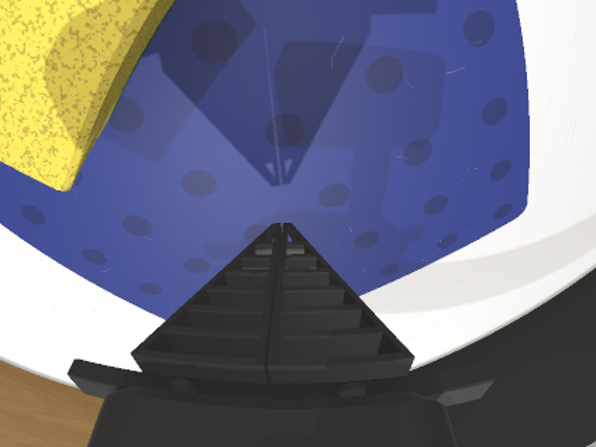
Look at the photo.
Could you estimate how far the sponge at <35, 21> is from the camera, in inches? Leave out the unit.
1.4
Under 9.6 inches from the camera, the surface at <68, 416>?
No.
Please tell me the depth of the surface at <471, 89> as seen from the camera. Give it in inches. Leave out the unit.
4.1
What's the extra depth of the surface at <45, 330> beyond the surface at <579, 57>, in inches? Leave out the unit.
4.8
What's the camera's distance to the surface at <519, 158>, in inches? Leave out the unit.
5.4
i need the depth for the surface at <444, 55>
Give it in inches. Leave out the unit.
3.7
